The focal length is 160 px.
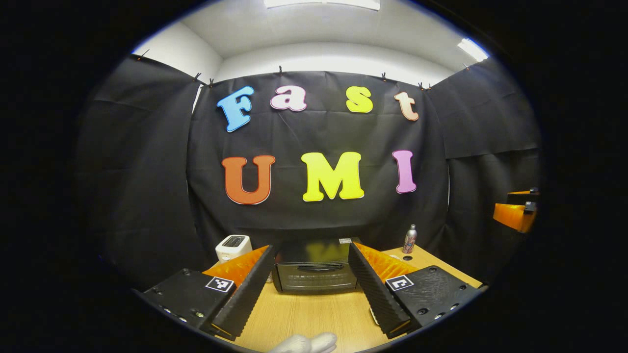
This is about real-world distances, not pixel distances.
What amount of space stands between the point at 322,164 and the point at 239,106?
2.125 ft

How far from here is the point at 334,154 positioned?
31.66 inches

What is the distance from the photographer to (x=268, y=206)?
75.9 cm

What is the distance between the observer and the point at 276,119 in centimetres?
79.1

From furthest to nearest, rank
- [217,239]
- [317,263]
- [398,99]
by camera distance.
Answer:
[398,99] > [217,239] > [317,263]

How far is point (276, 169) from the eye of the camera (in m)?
0.779

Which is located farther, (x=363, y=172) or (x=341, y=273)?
(x=363, y=172)

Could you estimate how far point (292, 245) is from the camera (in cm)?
52.1

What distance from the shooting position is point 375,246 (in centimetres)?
77.7

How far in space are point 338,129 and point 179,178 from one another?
3.031 feet

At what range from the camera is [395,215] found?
0.792 m

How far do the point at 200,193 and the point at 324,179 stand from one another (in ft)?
2.247

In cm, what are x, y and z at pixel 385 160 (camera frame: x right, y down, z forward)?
(41.8, -12.6, 82.0)

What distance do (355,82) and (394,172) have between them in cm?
72.8

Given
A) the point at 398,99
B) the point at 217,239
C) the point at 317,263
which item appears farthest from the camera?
the point at 398,99

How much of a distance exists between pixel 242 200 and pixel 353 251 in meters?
0.745

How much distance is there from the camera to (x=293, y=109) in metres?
0.798

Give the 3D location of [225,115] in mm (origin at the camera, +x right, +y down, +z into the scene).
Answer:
(-523, -443, 768)

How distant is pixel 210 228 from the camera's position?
72.9 cm

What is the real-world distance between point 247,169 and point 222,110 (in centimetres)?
48.5

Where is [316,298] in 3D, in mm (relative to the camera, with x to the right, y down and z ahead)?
(14, 453, 381)

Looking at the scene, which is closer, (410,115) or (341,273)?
(341,273)

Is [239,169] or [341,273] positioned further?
[239,169]
